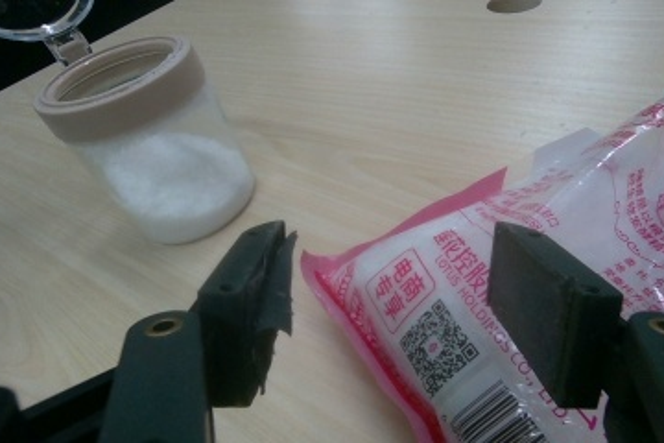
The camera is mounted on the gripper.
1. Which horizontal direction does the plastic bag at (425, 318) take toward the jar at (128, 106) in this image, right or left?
left
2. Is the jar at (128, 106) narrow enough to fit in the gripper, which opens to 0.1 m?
Yes
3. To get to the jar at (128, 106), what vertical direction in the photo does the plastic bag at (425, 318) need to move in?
up
